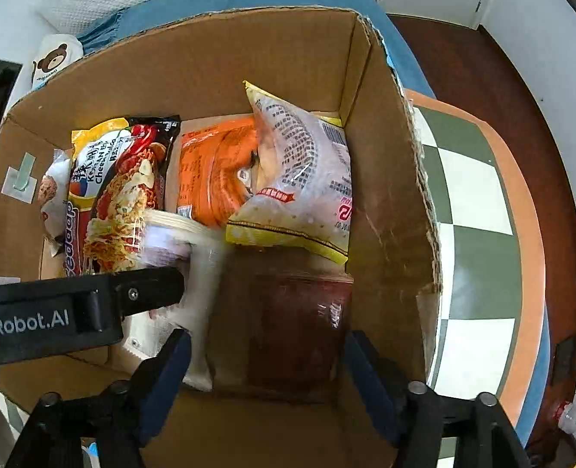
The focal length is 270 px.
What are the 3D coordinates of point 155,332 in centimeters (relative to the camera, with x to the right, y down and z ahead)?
(-9.1, 6.7, 15.8)

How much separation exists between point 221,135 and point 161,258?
10.1 cm

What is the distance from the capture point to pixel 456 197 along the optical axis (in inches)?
7.69

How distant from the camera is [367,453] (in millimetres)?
89

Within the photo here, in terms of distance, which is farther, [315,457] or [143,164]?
[143,164]

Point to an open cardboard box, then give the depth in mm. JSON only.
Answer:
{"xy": [394, 213], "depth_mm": 119}

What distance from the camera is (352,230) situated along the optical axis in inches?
7.06

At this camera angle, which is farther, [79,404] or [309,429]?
[309,429]

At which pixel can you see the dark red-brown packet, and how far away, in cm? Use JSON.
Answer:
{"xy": [295, 325], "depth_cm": 17.4}

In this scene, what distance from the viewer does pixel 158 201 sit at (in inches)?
7.68

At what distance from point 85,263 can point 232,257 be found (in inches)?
4.89

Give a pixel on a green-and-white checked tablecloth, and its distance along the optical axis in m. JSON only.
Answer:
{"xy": [472, 195], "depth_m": 0.197}

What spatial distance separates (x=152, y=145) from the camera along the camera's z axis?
0.638 ft

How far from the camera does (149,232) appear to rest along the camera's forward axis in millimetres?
165

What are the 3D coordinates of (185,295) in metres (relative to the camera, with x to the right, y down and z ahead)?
(-0.064, 0.038, 0.156)

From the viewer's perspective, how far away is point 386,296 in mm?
124

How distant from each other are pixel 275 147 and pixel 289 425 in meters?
0.178

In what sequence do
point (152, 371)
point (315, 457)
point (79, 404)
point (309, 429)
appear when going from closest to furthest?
point (79, 404), point (152, 371), point (315, 457), point (309, 429)

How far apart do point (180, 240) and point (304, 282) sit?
0.089m

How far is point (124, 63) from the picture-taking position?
5.62 inches
